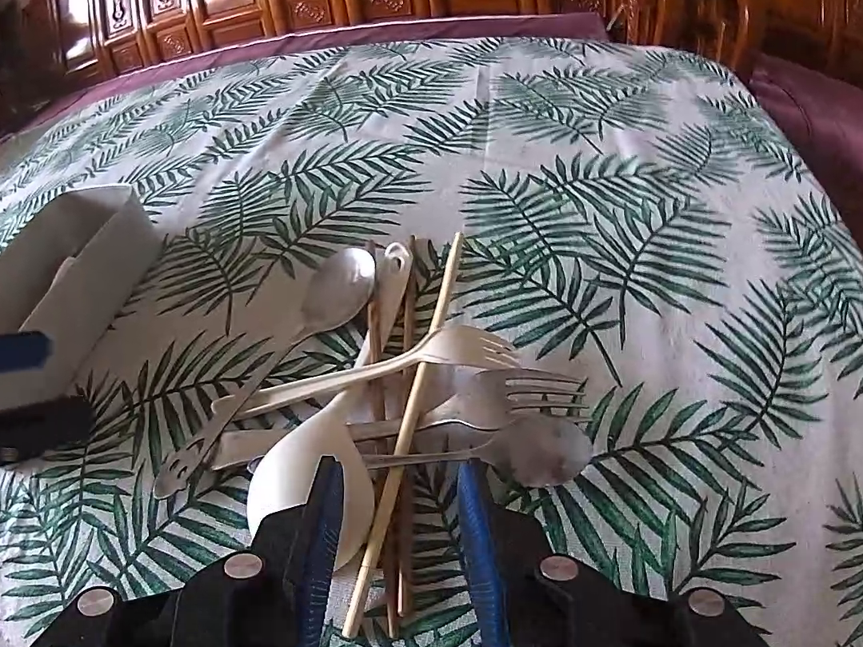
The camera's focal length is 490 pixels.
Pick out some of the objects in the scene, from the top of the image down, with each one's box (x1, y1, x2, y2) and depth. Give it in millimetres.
purple seat cushion: [32, 12, 609, 126], 849 mm
wooden chopstick: [342, 232, 463, 639], 178 mm
wooden chopstick: [386, 236, 417, 620], 182 mm
wooden chopstick: [366, 243, 399, 639], 216 mm
white plastic spoon: [246, 243, 412, 569], 178 mm
metal spoon: [154, 247, 376, 497], 268 mm
beige plastic fork: [213, 325, 520, 419], 210 mm
metal fork: [210, 369, 588, 469], 196 mm
metal spoon: [363, 415, 593, 488], 188 mm

